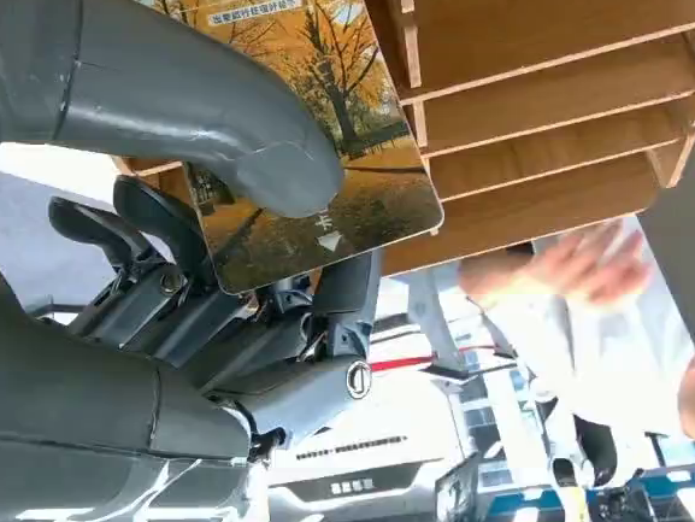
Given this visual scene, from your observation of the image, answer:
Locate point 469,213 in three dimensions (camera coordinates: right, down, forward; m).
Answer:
(0.049, -0.019, 0.213)

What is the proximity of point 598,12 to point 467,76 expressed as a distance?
0.129ft

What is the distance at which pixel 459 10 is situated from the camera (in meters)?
0.154

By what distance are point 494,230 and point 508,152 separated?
0.111ft

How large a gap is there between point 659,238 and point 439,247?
0.435 feet

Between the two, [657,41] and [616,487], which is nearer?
[657,41]

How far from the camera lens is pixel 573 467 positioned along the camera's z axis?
1.716 meters

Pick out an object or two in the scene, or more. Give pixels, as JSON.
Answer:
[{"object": "card", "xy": [370, 189]}]

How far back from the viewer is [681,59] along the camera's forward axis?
0.542ft

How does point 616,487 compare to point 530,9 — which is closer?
point 530,9

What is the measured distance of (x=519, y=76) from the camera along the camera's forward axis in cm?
17.0

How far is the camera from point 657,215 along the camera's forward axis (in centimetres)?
27.3

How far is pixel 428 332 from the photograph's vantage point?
11.314ft

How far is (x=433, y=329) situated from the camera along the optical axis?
3.448 metres

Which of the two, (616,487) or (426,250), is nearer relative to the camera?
(426,250)

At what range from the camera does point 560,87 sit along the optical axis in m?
0.168

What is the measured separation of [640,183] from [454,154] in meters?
0.075

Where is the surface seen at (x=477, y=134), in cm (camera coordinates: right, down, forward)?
(4.2, -4.1, 16.9)
